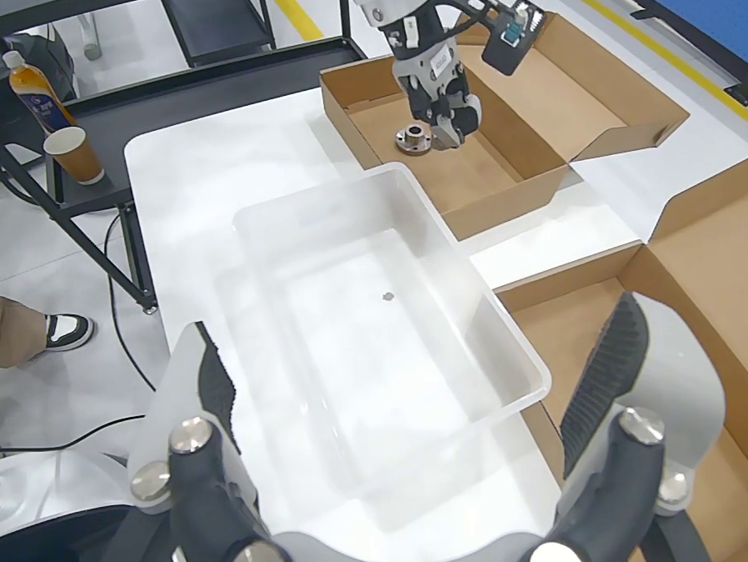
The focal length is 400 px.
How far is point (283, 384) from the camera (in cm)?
41.1
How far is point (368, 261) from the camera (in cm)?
48.9
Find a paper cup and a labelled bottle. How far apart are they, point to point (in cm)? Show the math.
Paper cup: at (68, 145), depth ~ 73.5 cm
Labelled bottle: at (27, 81), depth ~ 72.2 cm
Offset in the image plane ~ 15.2 cm
Depth offset = 73.5 - 72.2 = 1.3 cm
Total distance = sqrt(offset in the image plane**2 + depth offset**2) = sqrt(15.2**2 + 1.3**2) = 15.3 cm
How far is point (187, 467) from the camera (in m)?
0.074
